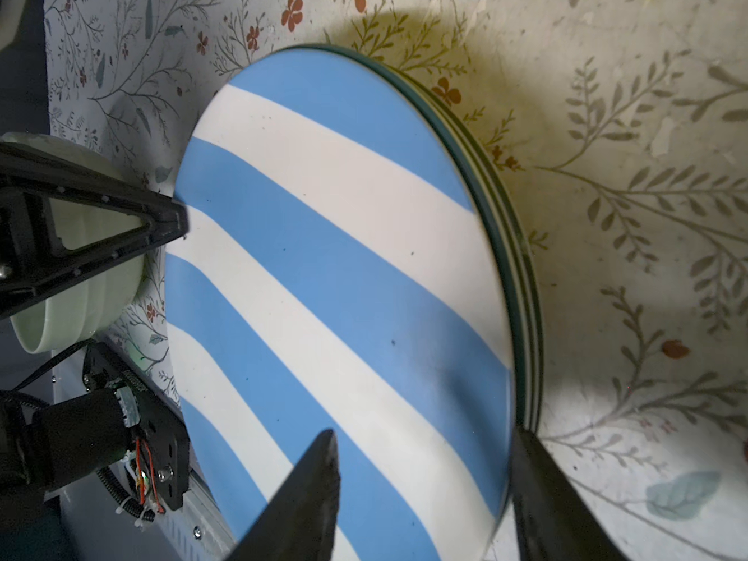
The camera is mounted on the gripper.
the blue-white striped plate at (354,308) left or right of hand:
left
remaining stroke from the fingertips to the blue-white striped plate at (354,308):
4.4 centimeters
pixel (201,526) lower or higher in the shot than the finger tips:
lower
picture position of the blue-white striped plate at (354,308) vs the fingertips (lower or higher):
higher
